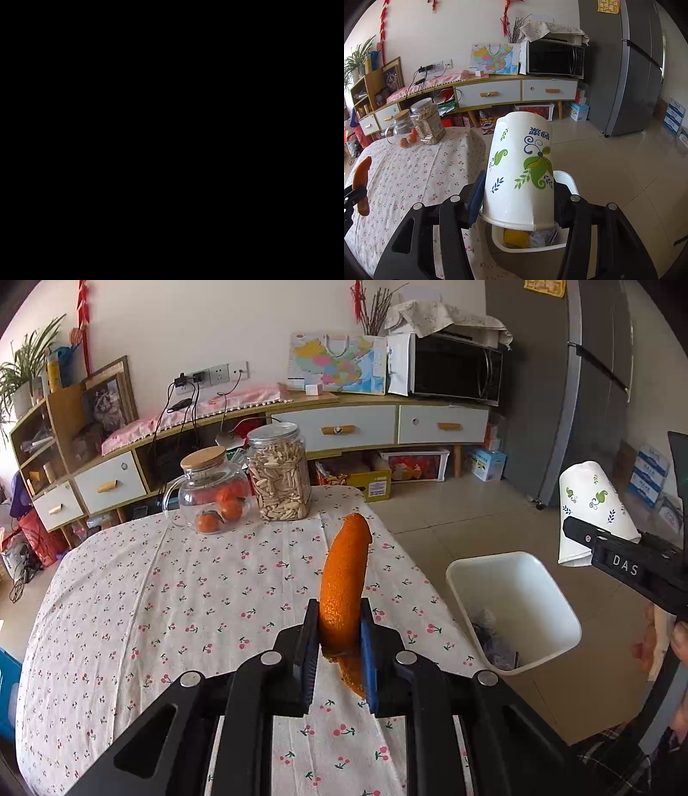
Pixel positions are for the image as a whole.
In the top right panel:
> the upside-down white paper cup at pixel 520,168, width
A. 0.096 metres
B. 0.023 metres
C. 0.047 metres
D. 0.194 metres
C.
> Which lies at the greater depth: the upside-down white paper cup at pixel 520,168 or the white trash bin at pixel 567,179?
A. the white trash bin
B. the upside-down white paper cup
A.
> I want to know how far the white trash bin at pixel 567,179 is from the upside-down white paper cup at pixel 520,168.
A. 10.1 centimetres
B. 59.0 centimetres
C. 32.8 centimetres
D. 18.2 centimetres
C.
